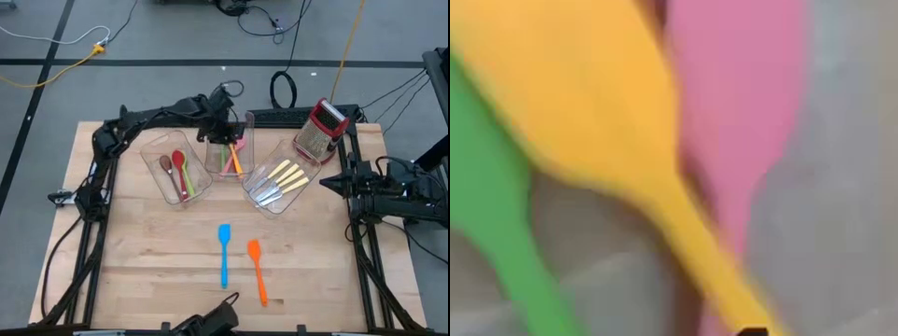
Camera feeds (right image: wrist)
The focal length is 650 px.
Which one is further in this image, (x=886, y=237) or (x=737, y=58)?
(x=886, y=237)

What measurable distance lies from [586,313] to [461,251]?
29 mm

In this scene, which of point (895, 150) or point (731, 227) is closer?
point (731, 227)

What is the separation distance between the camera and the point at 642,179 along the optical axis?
13.7cm

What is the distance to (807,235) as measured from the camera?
0.168 metres

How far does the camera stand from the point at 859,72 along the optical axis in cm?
16.7

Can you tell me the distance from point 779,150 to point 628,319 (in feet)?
0.176

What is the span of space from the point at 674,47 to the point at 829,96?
0.152 feet

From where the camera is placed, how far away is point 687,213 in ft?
0.461

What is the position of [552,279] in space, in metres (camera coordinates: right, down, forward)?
(-0.026, 0.024, 0.145)

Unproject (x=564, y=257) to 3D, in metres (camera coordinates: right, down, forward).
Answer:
(-0.023, 0.020, 0.145)

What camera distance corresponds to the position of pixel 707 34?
0.145m

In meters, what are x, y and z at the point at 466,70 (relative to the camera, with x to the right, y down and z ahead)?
(-0.037, -0.017, 0.128)

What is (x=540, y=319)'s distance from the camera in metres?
0.142

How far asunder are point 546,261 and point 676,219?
0.029m

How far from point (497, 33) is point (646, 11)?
0.093 feet

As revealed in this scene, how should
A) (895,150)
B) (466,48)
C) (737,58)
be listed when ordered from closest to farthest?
(466,48) < (737,58) < (895,150)

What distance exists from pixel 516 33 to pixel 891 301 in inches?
4.85

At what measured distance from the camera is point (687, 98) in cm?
14.3

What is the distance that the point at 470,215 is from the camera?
13.4cm

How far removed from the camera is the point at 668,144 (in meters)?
0.138

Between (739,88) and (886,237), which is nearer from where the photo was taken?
(739,88)

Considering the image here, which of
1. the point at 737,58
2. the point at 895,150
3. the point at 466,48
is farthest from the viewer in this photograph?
the point at 895,150
